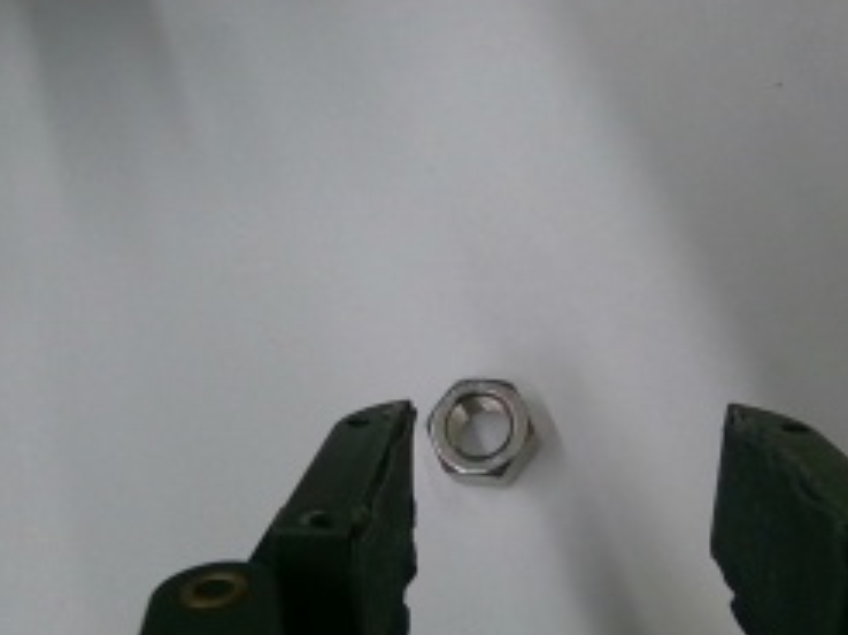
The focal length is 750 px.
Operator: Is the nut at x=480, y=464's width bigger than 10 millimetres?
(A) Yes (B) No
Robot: (A)
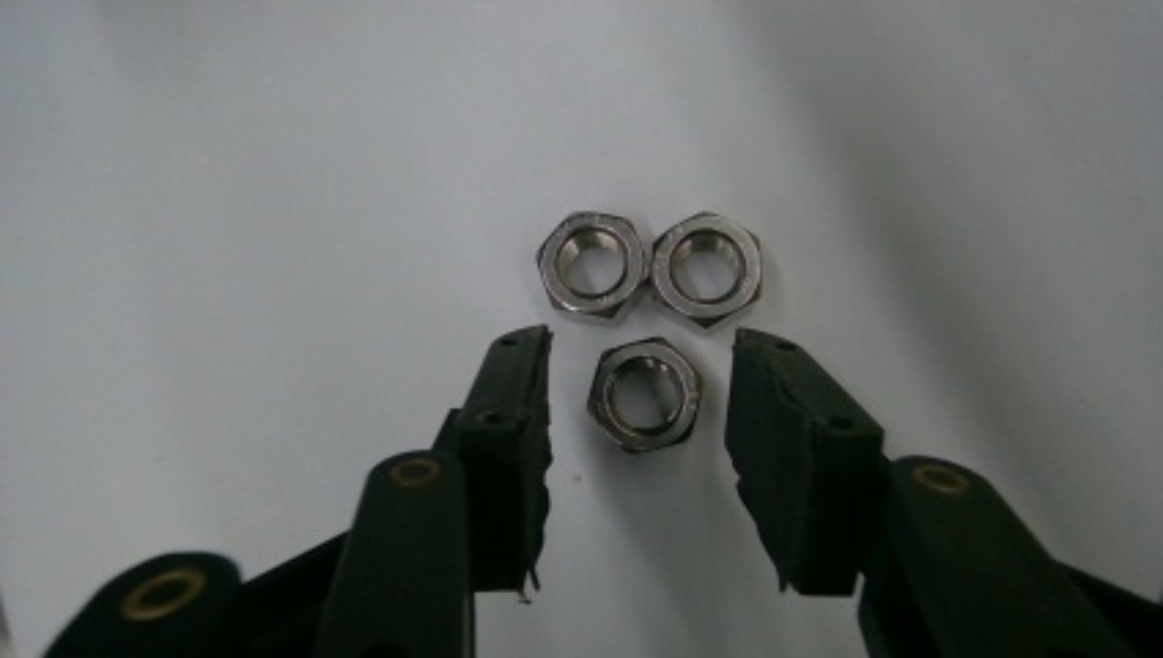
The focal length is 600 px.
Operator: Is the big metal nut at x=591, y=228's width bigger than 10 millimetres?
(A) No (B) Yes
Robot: (B)
